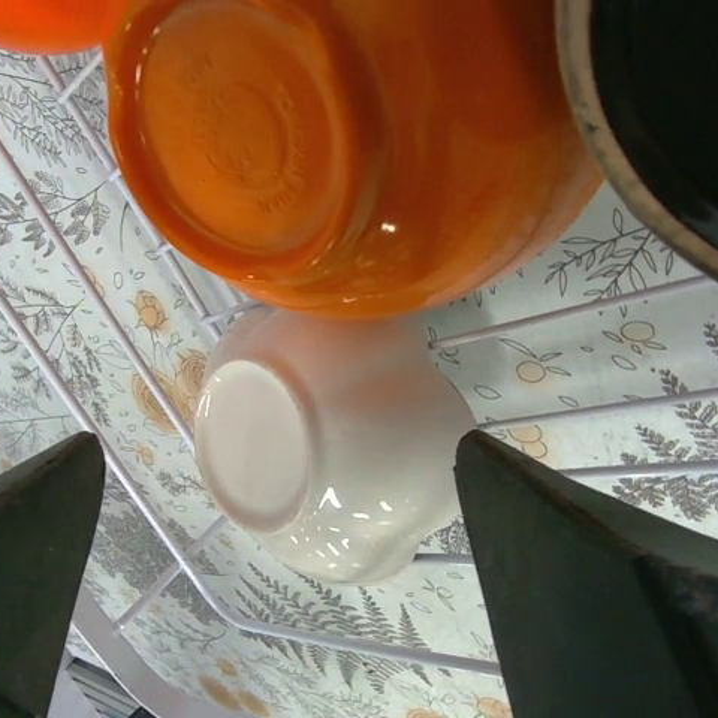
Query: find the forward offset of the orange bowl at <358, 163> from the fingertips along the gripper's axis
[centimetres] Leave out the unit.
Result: 1.2
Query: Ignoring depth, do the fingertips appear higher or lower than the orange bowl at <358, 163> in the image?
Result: lower
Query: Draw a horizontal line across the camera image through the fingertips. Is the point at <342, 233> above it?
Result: yes
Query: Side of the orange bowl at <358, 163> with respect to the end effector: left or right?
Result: right
